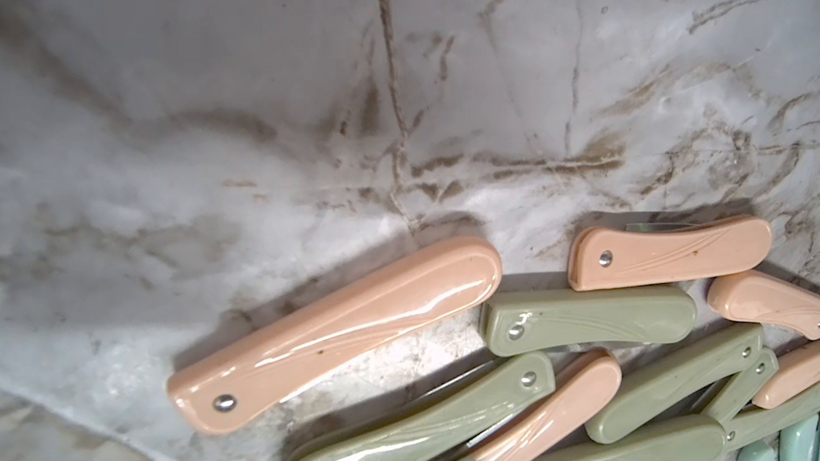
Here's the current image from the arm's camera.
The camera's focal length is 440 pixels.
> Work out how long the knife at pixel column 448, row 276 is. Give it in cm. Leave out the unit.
9.7
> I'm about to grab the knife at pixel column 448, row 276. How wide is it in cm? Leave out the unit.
1.9
